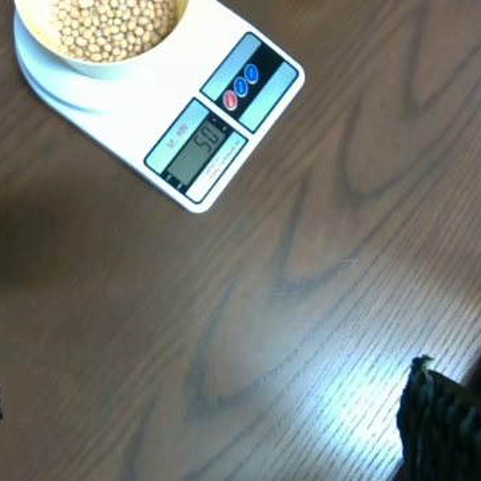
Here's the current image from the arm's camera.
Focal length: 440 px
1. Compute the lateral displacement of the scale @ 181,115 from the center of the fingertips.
Probably 1.7 cm to the left.
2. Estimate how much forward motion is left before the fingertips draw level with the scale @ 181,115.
28.0 cm ahead.
